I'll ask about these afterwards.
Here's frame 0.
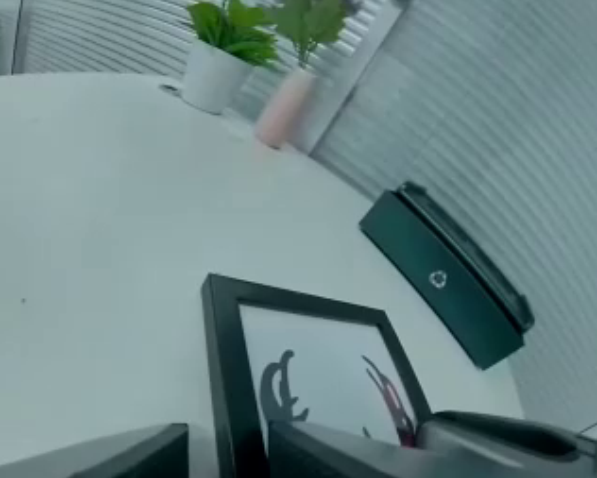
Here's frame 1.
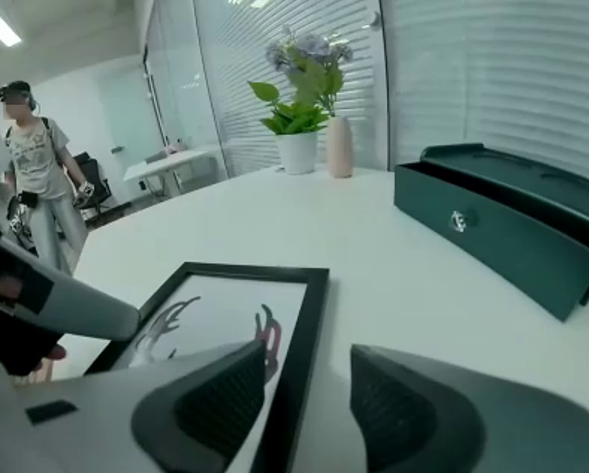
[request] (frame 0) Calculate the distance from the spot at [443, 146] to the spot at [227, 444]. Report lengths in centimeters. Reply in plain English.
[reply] 56cm or so.
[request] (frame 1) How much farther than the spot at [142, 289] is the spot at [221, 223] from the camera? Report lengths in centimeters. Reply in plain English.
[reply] 12cm behind.
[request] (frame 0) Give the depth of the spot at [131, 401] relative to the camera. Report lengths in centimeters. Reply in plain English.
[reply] It's about 8cm away.
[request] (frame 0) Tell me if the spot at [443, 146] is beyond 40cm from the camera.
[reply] Yes.
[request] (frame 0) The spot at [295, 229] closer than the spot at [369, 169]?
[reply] Yes.
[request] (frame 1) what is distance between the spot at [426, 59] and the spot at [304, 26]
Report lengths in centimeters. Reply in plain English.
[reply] The distance is about 36cm.
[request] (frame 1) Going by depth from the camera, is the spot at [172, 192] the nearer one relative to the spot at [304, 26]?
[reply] No.
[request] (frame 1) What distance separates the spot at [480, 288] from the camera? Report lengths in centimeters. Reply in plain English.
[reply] The camera is 15cm from the spot at [480, 288].
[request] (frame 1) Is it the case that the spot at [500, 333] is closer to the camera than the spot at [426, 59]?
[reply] Yes.
